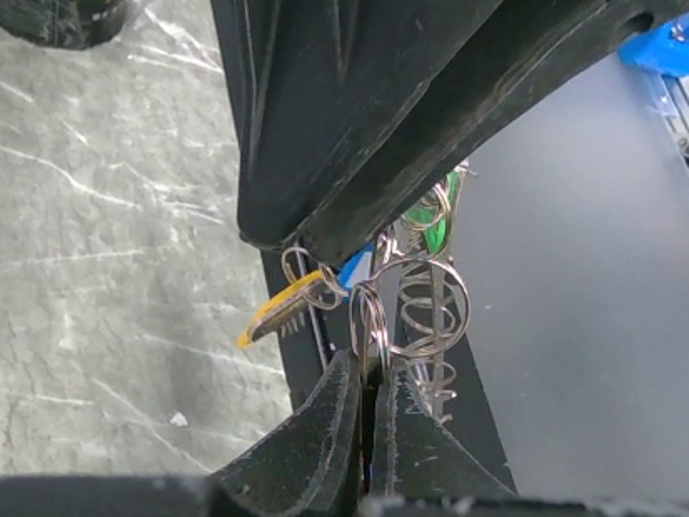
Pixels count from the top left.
How far away does pixel <196, 112> sit from the point where this was shot?
around 51.7 cm
What's the distance from my viewpoint to pixel <84, 446>?
around 38.0 cm
Determine the distance from pixel <152, 259> to pixel <84, 446>.
around 12.8 cm
Could you estimate how far pixel <462, 379> is from the camera?
around 48.7 cm
In this picture, how far from the camera is pixel <554, 437>?
around 49.6 cm
Work out how far pixel <152, 259> is from the camera's viewpoint.
around 44.8 cm
Tell me the distance from the viewpoint to pixel <164, 379>.
around 41.3 cm
